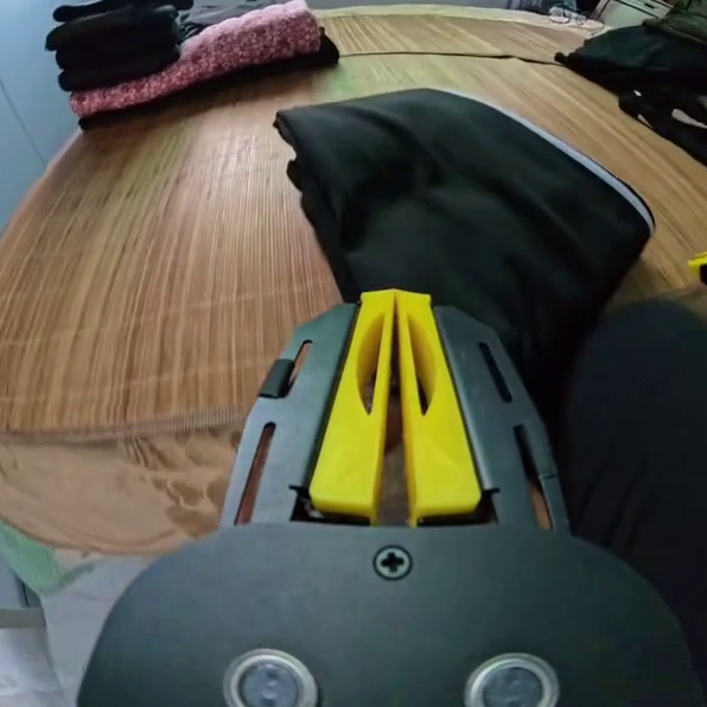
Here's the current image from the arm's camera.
1. Depth check: which is nearer the camera, point x=465, y=446 or point x=166, y=482?
(a) point x=465, y=446
(b) point x=166, y=482
(a) point x=465, y=446
2. Depth check: which is nearer the camera, point x=288, y=71 or point x=332, y=294?
(a) point x=288, y=71
(b) point x=332, y=294
(b) point x=332, y=294
3. Depth check: which is nearer the camera, point x=396, y=97 or point x=504, y=252?
(a) point x=504, y=252
(b) point x=396, y=97
(a) point x=504, y=252
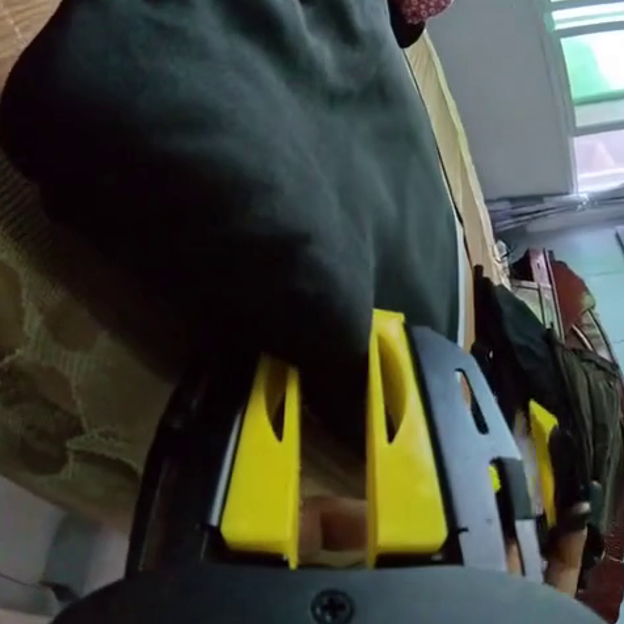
4. Depth check: which is nearer the camera, point x=464, y=106 or point x=264, y=502?
(a) point x=264, y=502
(b) point x=464, y=106
(a) point x=264, y=502
5. Depth check: which is nearer the camera, point x=515, y=75 or point x=511, y=176?
(a) point x=515, y=75
(b) point x=511, y=176
(a) point x=515, y=75
6. Depth check: which is nearer the camera, point x=199, y=494 or point x=500, y=344?
(a) point x=199, y=494
(b) point x=500, y=344
(a) point x=199, y=494
